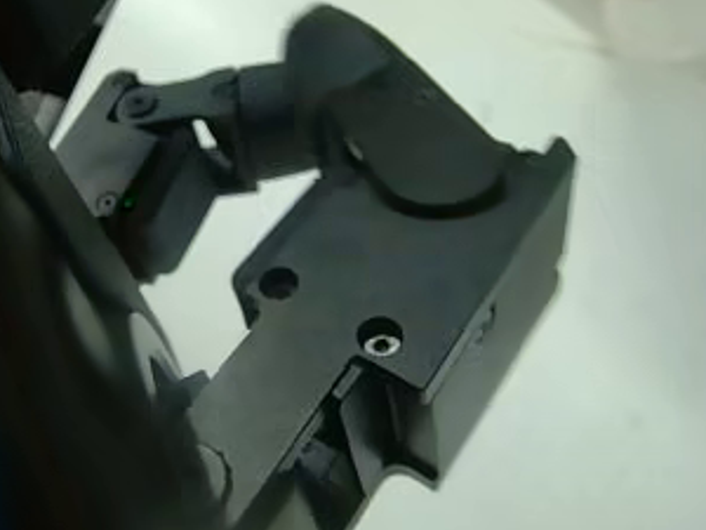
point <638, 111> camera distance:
254 mm
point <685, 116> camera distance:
244 mm
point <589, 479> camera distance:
245 mm
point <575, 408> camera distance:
252 mm
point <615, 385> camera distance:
245 mm
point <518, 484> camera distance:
259 mm
